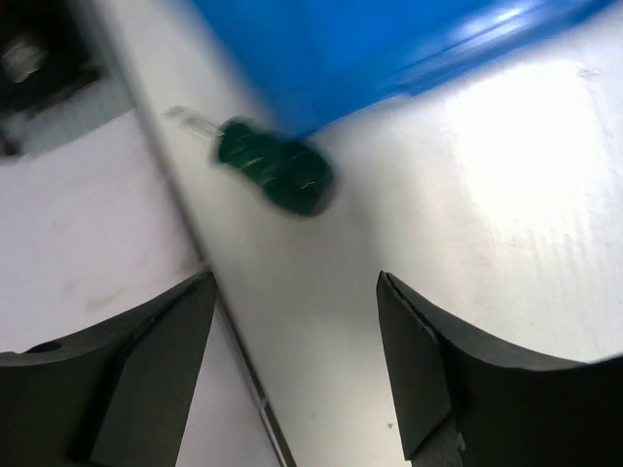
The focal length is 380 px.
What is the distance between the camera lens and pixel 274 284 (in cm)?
21.5

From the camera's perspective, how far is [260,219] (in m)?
0.21

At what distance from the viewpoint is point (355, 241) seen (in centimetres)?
19.9

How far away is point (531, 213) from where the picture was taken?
0.577 ft

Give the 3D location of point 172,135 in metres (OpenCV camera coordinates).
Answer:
(-0.076, -0.057, 0.208)

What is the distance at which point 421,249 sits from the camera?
0.19 m

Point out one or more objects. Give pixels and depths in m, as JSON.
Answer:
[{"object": "bin", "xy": [389, 49], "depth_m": 0.169}]

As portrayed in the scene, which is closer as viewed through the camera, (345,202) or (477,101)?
(477,101)

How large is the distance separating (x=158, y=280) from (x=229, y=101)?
11.3 centimetres

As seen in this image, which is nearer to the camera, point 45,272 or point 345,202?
point 345,202

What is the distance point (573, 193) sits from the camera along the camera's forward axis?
6.69 inches

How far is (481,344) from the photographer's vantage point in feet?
0.26

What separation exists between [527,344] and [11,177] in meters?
0.32

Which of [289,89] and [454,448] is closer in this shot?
[454,448]

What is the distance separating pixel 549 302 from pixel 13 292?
331mm

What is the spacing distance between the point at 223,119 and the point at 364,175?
80 mm

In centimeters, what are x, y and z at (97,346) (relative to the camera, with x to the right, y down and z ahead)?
(-4.3, 2.2, 7.6)

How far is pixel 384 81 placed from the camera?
0.17m
